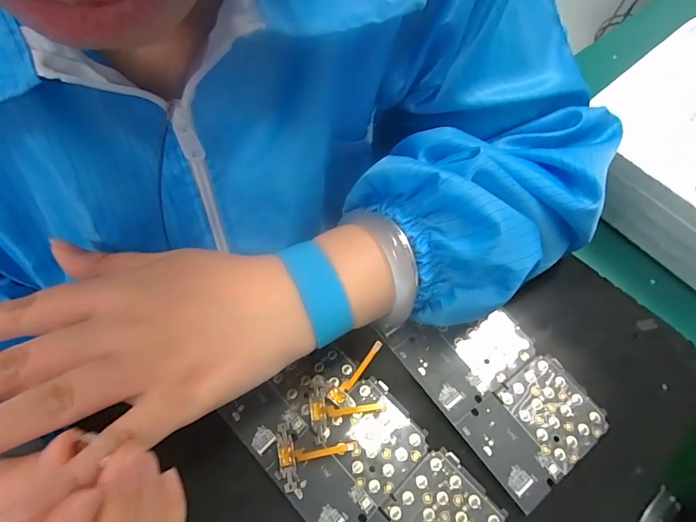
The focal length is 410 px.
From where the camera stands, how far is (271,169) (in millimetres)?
232

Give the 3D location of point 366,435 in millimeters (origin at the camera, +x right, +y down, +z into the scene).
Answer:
(11, 101, 239)

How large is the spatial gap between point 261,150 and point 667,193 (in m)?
0.300

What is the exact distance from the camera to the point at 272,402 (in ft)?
0.816

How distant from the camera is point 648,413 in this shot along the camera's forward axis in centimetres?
26.7

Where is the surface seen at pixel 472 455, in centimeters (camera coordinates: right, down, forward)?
(7.1, 11.1, 23.5)

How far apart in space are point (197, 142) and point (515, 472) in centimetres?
24.8

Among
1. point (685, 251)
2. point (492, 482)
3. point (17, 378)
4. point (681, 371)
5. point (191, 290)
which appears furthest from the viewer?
point (685, 251)

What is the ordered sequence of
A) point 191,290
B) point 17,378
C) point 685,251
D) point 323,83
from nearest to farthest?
point 17,378 < point 191,290 < point 323,83 < point 685,251

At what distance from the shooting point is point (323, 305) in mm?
209

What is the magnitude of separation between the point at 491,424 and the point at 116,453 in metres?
0.196

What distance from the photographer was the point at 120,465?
0.130 metres

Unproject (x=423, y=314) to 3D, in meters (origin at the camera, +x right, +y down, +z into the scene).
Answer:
(0.045, 0.032, 0.248)

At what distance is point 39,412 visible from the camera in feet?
0.437

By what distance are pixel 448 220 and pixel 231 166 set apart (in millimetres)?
123

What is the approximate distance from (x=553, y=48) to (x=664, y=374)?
21.7 centimetres

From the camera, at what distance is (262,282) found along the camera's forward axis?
190mm

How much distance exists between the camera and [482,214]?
202 mm

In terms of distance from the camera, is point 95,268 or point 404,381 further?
point 404,381

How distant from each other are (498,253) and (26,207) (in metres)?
0.230

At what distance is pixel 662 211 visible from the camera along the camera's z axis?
0.317 meters

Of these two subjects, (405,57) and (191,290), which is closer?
(191,290)

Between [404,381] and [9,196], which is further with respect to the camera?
[404,381]
